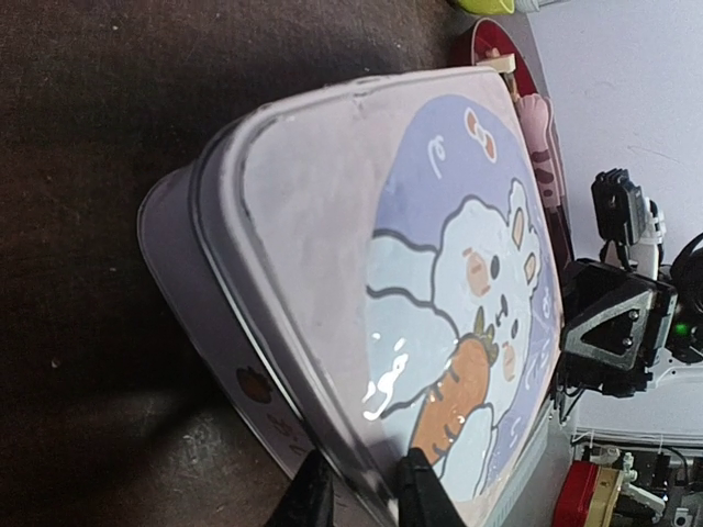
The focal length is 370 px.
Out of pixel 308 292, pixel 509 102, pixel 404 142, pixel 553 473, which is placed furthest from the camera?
pixel 553 473

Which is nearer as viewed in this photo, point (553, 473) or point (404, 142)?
point (404, 142)

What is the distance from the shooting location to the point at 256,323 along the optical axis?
0.067 metres

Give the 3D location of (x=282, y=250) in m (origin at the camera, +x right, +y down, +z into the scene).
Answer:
(-0.014, -0.004, 0.066)

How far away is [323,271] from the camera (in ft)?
0.238

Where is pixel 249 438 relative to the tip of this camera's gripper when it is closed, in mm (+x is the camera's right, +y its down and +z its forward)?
(-42, 7, 29)

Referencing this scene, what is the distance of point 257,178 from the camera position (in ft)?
0.204

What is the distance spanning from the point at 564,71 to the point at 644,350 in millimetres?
696

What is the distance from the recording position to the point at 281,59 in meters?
0.137

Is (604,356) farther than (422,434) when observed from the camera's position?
Yes

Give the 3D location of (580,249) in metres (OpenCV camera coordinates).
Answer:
(0.466, -0.052, 0.690)

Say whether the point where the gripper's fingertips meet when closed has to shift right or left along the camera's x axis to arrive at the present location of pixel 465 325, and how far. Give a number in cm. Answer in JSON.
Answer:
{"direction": "right", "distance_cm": 3.2}

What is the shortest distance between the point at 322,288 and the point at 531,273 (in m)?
0.131

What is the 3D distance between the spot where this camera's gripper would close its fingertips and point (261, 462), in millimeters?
53

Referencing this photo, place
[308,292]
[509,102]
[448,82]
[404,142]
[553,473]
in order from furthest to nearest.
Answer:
[553,473], [509,102], [448,82], [404,142], [308,292]

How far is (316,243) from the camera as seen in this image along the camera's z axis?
7.2 centimetres

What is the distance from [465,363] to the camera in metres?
0.113

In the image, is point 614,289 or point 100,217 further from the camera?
point 614,289

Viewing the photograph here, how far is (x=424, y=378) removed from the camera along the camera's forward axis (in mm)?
96

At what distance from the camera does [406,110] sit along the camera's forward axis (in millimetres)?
97

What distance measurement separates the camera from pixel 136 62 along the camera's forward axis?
0.091 meters

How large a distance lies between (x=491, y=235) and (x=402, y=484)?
0.093 m

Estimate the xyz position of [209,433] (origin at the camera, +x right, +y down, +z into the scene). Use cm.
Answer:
(-5.1, 5.4, 11.0)

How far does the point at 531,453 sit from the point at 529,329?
0.338 m

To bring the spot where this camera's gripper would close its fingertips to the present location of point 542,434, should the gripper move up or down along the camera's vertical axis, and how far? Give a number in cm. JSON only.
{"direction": "down", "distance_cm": 16.8}

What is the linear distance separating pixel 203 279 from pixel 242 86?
0.285ft

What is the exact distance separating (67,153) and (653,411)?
953 mm
